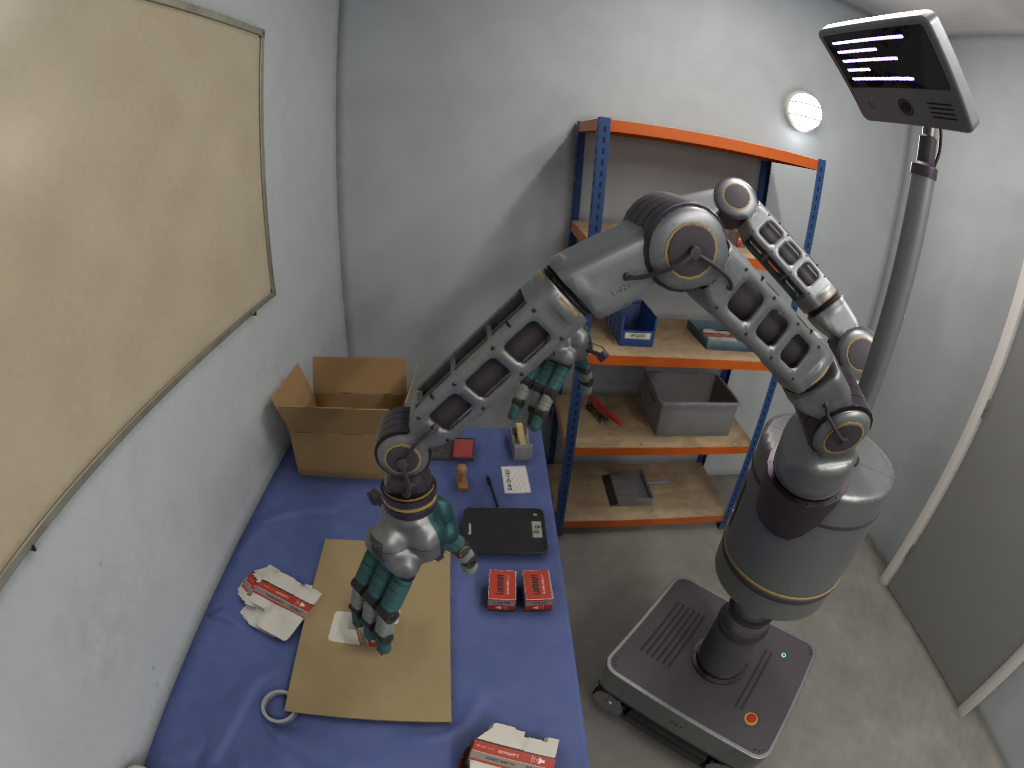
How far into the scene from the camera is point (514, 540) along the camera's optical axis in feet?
4.007

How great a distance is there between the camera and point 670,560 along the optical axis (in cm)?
213.1

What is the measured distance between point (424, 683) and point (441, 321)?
163.2 centimetres

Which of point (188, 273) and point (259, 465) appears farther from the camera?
point (259, 465)

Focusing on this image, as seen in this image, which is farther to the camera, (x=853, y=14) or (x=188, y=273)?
(x=853, y=14)

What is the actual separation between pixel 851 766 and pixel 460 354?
6.550 feet

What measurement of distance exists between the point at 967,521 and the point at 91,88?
2.967 metres

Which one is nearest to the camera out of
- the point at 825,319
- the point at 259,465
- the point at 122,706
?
the point at 122,706

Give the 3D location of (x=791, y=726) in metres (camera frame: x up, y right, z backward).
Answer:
(-1.274, 1.040, -1.322)

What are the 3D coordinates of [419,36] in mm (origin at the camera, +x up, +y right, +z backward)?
(1392, -370, -1619)

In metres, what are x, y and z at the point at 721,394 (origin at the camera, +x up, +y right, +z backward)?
(-0.050, 1.004, -2.228)

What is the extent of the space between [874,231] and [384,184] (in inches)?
96.19

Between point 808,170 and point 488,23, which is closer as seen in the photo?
point 488,23

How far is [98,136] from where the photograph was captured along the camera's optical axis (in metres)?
0.532

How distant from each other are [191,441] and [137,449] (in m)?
0.201

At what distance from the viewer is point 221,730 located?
67.7 centimetres

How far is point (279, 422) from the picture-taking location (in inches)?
57.71

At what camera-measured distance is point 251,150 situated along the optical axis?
1094mm

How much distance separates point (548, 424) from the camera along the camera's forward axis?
98.41 inches

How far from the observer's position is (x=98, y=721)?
487 millimetres

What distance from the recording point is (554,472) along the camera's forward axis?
2.546 m

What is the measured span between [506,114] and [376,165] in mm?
575

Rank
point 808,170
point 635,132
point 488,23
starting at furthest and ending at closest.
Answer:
point 808,170
point 488,23
point 635,132
